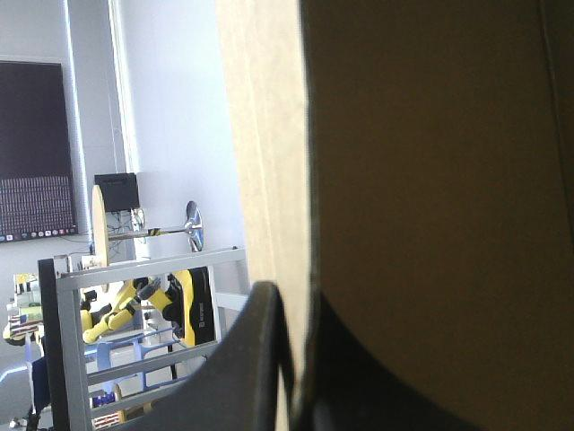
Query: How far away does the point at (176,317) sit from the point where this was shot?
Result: Roughly 2843 millimeters.
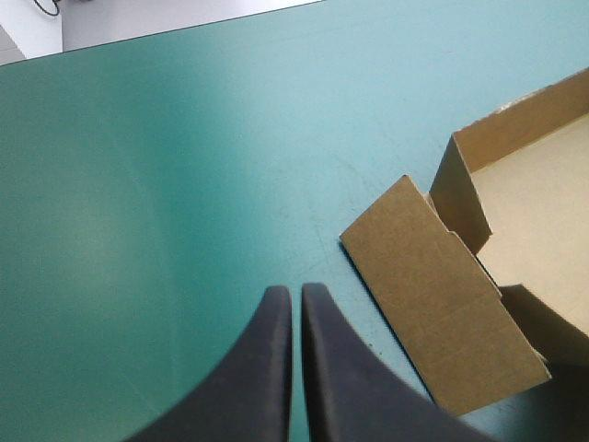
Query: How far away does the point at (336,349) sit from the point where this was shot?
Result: Roughly 84 millimeters.
